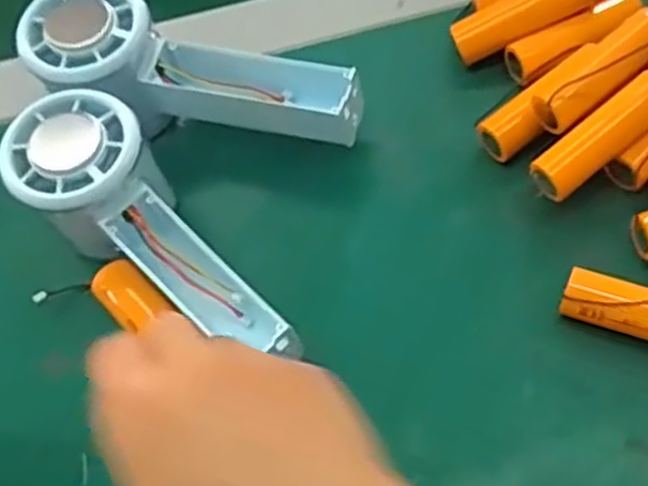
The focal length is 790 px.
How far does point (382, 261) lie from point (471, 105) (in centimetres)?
10.0

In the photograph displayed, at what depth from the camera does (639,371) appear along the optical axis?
0.325 meters

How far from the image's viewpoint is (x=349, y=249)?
365 mm

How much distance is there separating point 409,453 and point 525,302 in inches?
3.40

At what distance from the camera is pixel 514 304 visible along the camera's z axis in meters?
0.347

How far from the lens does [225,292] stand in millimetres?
343

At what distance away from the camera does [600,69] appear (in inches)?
13.87

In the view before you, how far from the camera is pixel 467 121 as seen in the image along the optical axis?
1.298ft

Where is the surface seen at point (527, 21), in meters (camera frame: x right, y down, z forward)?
(0.102, -0.110, 0.391)

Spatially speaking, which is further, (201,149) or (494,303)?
(201,149)

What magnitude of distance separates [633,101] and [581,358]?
119mm

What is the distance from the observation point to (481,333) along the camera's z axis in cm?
34.1

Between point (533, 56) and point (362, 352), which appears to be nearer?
point (362, 352)

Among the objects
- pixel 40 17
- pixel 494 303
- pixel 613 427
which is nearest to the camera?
pixel 613 427

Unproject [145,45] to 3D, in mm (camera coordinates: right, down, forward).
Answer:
(-79, -89, 378)

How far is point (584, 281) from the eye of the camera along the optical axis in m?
0.322

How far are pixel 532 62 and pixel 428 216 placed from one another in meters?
0.095

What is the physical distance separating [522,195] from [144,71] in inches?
7.24

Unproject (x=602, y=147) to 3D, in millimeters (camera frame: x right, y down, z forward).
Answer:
(125, -43, 343)

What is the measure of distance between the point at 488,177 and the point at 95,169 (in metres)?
0.176

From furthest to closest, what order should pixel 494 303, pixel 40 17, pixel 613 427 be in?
pixel 40 17 → pixel 494 303 → pixel 613 427

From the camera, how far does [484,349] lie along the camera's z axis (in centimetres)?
33.8

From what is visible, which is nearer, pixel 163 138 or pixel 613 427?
pixel 613 427
